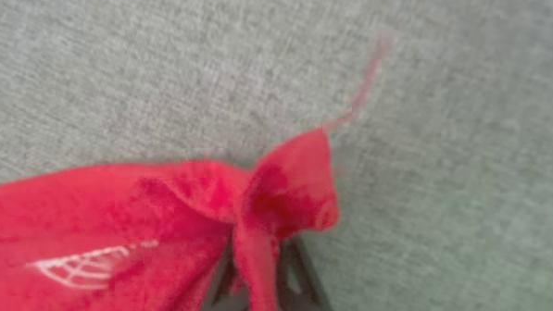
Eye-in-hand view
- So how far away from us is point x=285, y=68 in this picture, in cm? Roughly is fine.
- About 8 centimeters from the camera.
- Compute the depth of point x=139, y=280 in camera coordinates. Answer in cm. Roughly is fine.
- It's about 8 centimeters away.
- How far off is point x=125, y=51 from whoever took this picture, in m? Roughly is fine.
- Maybe 0.08 meters.
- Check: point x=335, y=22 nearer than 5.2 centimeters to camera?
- No
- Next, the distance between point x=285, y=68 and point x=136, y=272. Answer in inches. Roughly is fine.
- Straight line: 2 inches.
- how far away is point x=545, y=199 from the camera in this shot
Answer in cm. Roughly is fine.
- Roughly 8 centimeters from the viewpoint.
